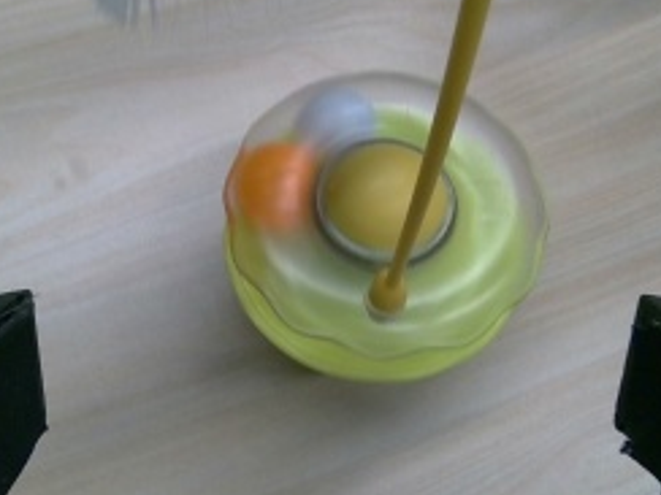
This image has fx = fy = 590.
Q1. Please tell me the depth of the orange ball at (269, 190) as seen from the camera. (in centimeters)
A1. The orange ball at (269, 190) sits about 15.7cm away.

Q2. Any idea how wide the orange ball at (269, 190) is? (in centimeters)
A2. My estimate is 2.3cm.

